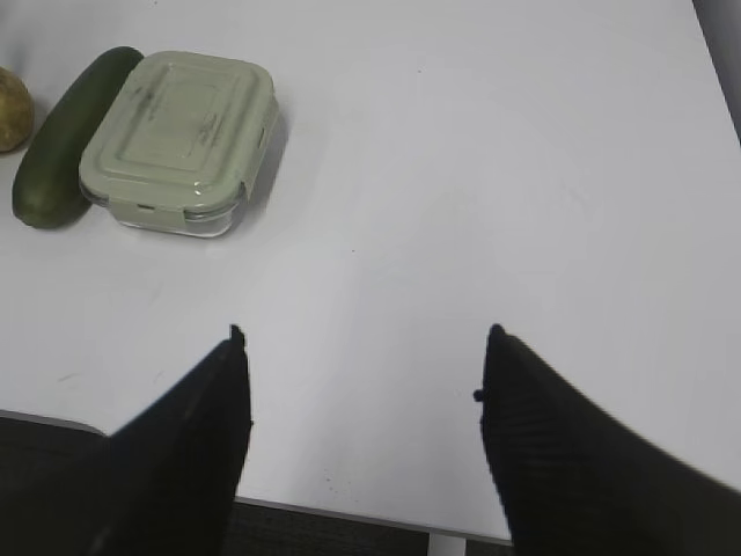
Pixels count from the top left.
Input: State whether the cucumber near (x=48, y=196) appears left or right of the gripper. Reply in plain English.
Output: From the hand's current position, the cucumber is to the left.
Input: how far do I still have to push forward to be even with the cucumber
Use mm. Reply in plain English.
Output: The fingertips would draw even with the cucumber after a forward move of 261 mm.
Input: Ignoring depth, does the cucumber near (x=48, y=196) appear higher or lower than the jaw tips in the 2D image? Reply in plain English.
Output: In the 2D image, the cucumber near (x=48, y=196) appears higher than the jaw tips.
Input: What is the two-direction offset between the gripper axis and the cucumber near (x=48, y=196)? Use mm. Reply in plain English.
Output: The alignment correction needed for the cucumber near (x=48, y=196) in gripper coordinates is 202 mm to the left and 45 mm down.
